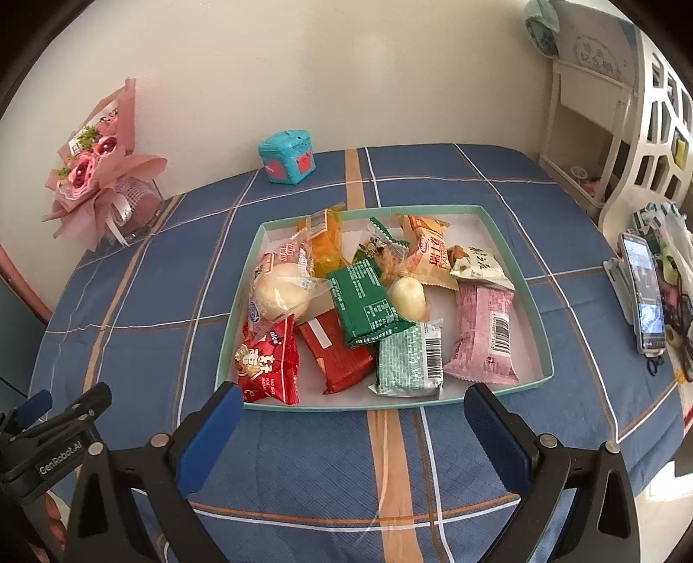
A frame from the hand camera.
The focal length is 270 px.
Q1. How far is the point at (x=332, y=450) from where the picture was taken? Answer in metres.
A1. 0.194 metres

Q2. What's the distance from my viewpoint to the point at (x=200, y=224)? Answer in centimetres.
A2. 41.4 centimetres

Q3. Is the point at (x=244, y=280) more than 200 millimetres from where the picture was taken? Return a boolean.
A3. True

